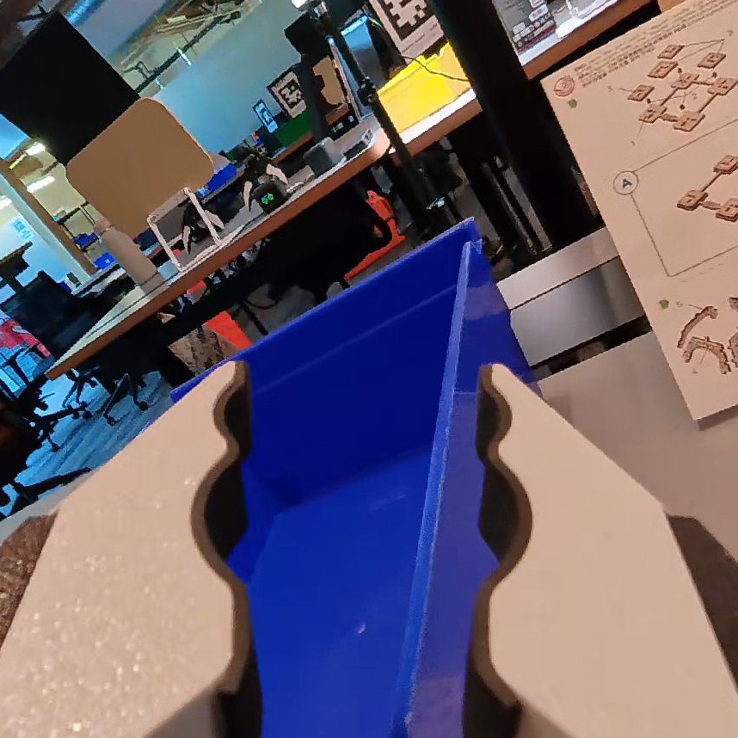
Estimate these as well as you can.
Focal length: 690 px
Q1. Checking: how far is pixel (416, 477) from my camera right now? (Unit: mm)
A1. Roughly 375 millimeters from the viewpoint.

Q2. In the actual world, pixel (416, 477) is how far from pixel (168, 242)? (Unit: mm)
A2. Approximately 1683 millimeters.

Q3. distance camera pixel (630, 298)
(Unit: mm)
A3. That's 413 millimeters.

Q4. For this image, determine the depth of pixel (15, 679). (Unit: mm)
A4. 68 millimeters, roughly.

